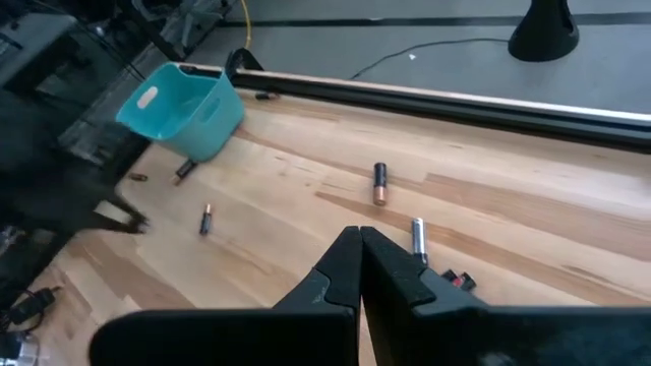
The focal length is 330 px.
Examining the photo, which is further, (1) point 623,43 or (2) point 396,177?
(1) point 623,43

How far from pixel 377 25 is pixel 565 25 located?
100.1cm

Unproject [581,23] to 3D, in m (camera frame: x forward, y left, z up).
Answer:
(1.449, -1.092, 0.705)

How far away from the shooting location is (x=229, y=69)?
1.940 ft

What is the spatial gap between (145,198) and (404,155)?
16.55 inches

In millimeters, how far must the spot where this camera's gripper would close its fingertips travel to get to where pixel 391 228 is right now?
238

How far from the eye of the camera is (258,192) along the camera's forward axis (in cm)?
44.2

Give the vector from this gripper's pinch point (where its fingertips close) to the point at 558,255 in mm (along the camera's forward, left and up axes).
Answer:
(160, -174, -40)

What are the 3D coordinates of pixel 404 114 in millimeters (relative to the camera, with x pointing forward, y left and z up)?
(414, -89, 87)

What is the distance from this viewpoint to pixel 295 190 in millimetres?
419

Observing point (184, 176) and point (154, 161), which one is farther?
point (154, 161)

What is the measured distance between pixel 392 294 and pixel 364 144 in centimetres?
35.4

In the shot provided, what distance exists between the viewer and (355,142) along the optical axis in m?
0.421

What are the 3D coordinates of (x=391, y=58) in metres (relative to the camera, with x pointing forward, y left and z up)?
(1.801, -0.315, 0.682)

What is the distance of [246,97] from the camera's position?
0.580 metres

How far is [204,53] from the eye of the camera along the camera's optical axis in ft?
9.080

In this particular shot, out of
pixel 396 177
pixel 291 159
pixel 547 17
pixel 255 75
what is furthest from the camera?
pixel 547 17

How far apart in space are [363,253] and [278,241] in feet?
1.032

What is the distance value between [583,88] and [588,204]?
4.335 feet

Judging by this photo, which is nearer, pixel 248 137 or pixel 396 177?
pixel 396 177

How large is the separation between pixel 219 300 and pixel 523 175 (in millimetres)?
347

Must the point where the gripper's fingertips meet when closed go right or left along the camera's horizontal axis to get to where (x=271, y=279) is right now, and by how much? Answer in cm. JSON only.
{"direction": "left", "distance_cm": 7.9}

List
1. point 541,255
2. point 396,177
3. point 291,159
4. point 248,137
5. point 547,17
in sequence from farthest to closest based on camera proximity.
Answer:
point 547,17, point 248,137, point 291,159, point 396,177, point 541,255

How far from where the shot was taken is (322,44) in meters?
2.133

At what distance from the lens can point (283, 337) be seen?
0.114 ft

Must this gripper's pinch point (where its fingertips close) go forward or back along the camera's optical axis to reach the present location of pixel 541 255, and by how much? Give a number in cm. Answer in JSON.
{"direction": "forward", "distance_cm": 16.5}

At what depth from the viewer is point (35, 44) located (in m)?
0.841
